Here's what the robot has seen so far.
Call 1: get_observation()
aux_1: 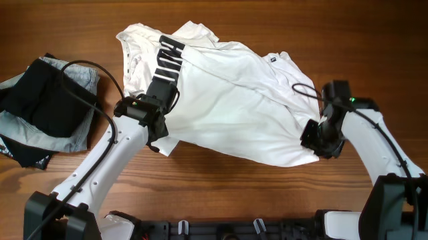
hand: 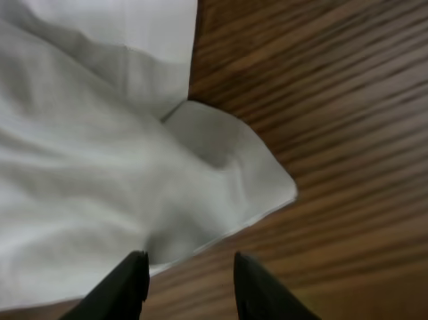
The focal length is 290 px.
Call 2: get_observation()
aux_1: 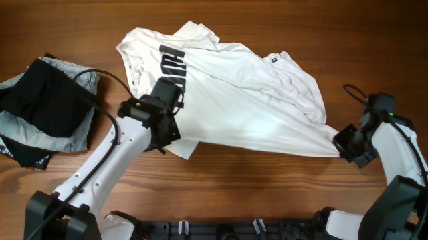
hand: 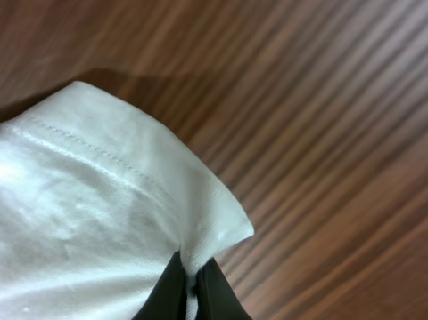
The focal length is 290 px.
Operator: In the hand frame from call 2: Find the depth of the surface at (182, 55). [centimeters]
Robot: 10.1 cm.
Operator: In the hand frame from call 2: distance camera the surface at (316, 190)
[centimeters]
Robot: 12.8 cm.
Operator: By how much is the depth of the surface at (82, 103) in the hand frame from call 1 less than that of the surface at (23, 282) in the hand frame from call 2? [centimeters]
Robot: 2.5 cm.
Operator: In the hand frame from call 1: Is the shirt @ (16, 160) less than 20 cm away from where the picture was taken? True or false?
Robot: True.
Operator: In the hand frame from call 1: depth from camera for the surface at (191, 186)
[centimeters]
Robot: 13.0 cm.
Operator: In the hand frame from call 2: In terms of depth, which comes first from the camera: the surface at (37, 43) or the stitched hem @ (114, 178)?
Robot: The surface at (37, 43).
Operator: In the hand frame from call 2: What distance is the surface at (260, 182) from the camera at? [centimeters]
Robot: 12.4 cm.
